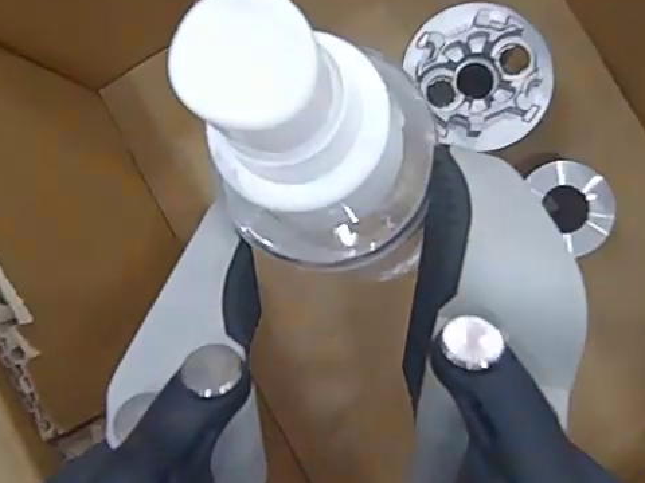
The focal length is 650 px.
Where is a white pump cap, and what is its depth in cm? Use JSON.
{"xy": [300, 113], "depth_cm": 7.8}
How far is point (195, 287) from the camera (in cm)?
10.4
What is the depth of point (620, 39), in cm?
27.6
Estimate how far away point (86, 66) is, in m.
0.300
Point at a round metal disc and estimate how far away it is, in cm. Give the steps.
Pixel: (574, 187)
Endpoints: (553, 160), (604, 241)
Span in the image = sqrt((604 - 553)^2 + (241 - 160)^2) = 96 px
True span: about 3.7 cm
Distance = focal length * true span / span in the image = 650 * 3.7 / 96 = 25.1 cm
